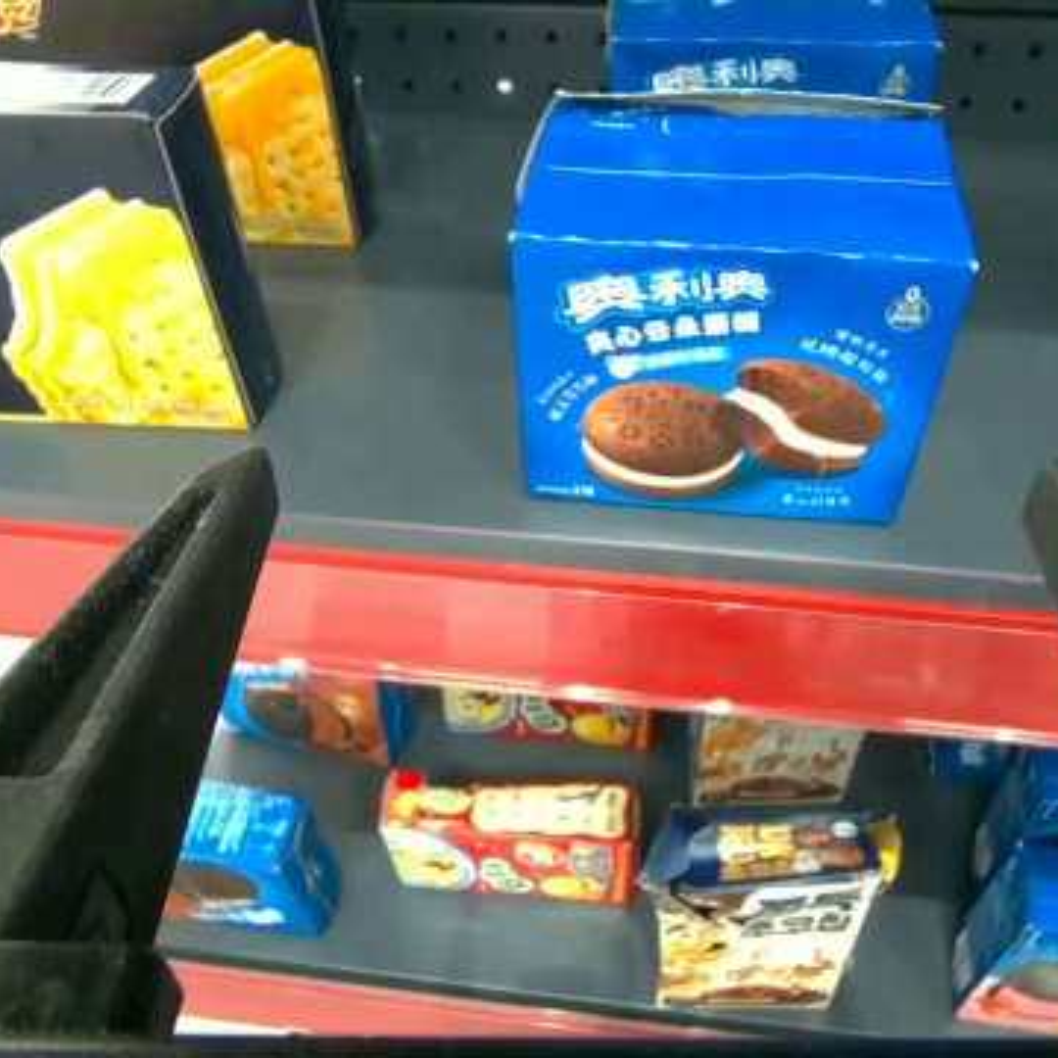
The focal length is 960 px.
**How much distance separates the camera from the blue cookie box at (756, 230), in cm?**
21.4

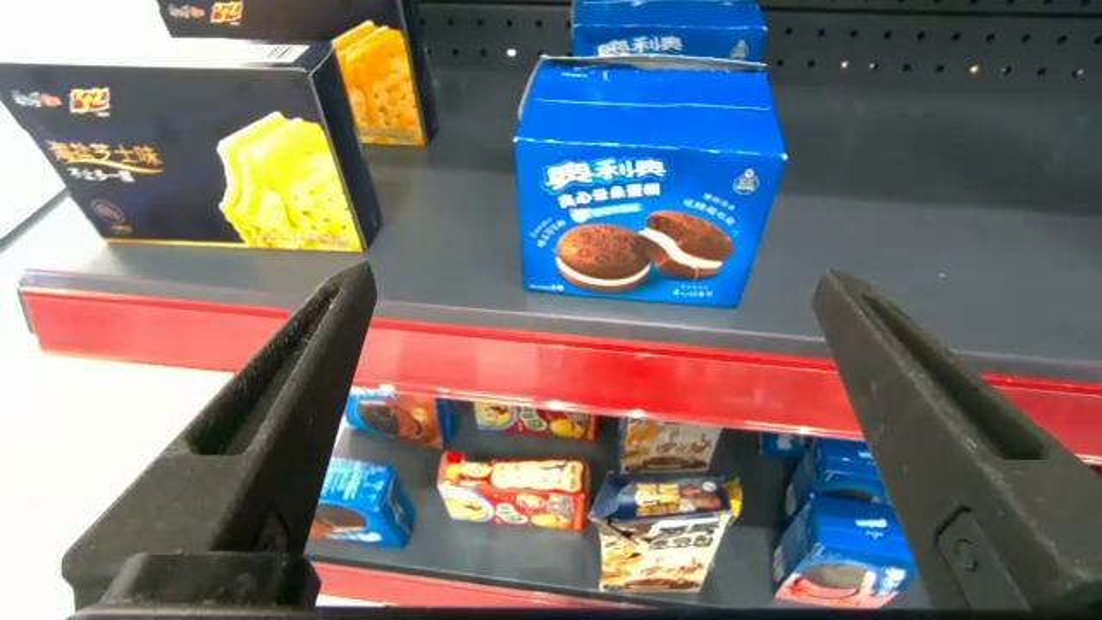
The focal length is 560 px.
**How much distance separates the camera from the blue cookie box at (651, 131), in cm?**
21.8

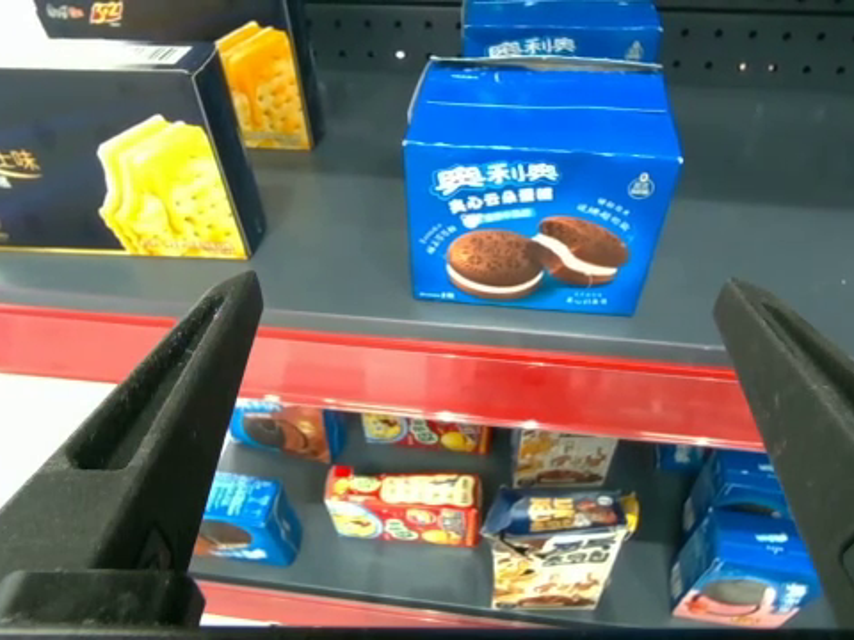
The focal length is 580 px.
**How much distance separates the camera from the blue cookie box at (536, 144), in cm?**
21.5

